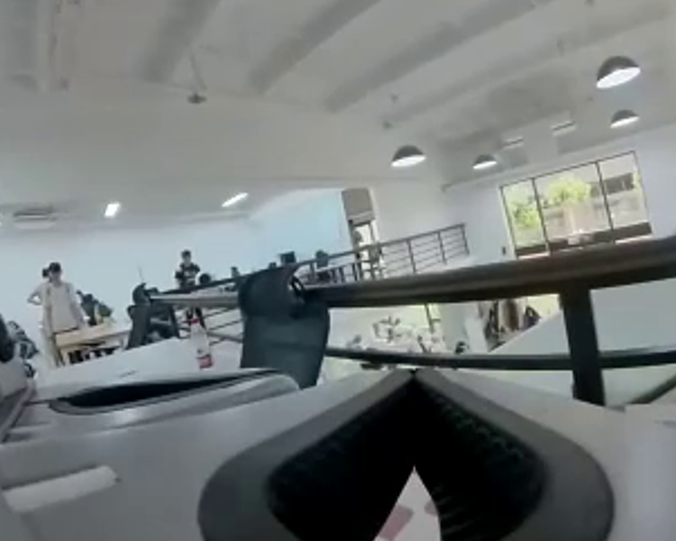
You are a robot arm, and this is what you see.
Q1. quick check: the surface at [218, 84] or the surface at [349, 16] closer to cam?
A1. the surface at [349, 16]

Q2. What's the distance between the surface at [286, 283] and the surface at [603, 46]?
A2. ~4.90 m

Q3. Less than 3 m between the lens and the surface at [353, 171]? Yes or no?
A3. no

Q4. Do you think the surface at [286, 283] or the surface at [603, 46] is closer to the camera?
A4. the surface at [286, 283]

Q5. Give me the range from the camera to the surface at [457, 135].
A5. ~4.83 m

